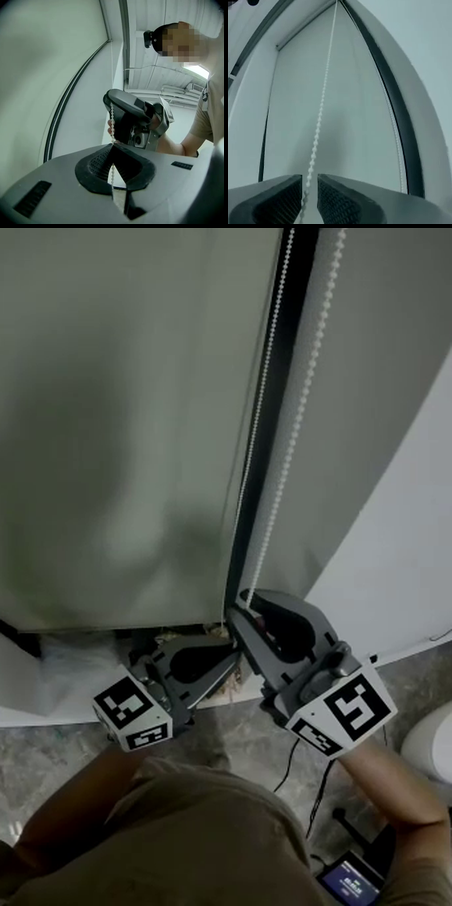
By my estimate, the blind at (x=363, y=130) is 36.8 centimeters from the camera.
The spot at (x=242, y=121) appears at a camera distance of 56.9 centimeters.
The spot at (x=397, y=109) appears at a camera distance of 35.2 centimeters.
Between the spot at (x=249, y=126) and the spot at (x=283, y=52), the one that lies farther from the camera is the spot at (x=283, y=52).
The direct distance between the spot at (x=397, y=109) and the blind at (x=363, y=130) works out to 12.2 centimeters.
Between the spot at (x=288, y=22) and the spot at (x=368, y=165), the distance is 126.7 centimeters.
